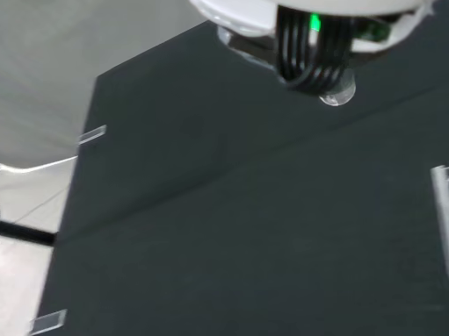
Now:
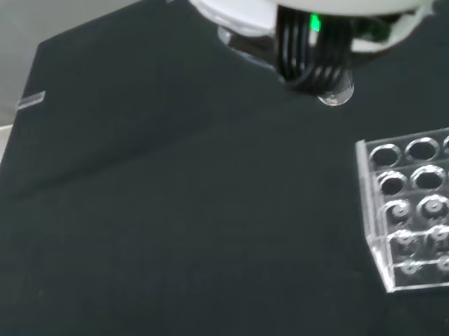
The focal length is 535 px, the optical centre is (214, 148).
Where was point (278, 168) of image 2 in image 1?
[345, 195]
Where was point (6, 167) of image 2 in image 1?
[71, 203]
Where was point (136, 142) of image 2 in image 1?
[196, 174]
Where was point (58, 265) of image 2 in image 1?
[127, 302]
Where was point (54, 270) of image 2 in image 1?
[123, 307]
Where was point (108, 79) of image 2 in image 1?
[164, 111]
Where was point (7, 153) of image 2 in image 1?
[71, 189]
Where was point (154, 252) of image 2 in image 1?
[223, 287]
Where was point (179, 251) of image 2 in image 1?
[249, 286]
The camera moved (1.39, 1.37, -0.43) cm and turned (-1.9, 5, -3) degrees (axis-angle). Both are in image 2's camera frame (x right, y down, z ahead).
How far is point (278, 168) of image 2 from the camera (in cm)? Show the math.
Same point in image 1: (345, 195)
Lens distortion: small
With the camera's turn undone = (345, 195) rotated by (1.9, -5, 3) degrees = (294, 182)
Shift in x = 294 − 278 = 16 px
Pixels from centre = 294 − 214 = 80 px
Depth = (focal length × move right − pixels from centre × move ahead) / shift = (535 × 1.39 − 80 × (-0.43)) / 16 = (743.65 − (-34.4)) / 16 = 778.05 / 16 = 48.6 cm
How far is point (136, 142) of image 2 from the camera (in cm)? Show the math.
Same point in image 1: (196, 174)
Lens distortion: small
With the camera's turn undone = (196, 174) rotated by (1.9, -5, 3) degrees = (148, 154)
Shift in x = 148 − 136 = 12 px
Pixels from centre = 148 − 214 = -66 px
Depth = (focal length × move right − pixels from centre × move ahead) / shift = (535 × 1.39 − (-66) × (-0.43)) / 12 = (743.65 − 28.38) / 12 = 715.27 / 12 = 59.6 cm
